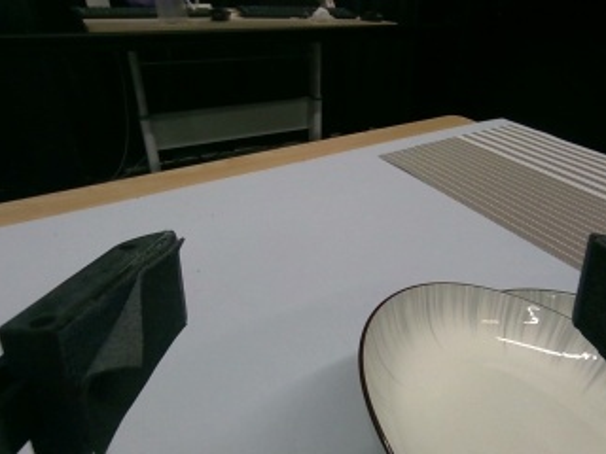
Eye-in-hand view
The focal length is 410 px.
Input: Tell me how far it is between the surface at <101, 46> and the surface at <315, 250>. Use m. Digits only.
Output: 0.98
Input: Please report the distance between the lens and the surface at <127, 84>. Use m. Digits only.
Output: 1.60
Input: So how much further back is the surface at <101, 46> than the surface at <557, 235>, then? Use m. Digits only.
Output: 0.68
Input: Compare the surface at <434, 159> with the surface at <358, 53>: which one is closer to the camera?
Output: surface at <434, 159>
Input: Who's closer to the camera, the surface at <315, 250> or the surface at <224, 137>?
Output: surface at <315, 250>
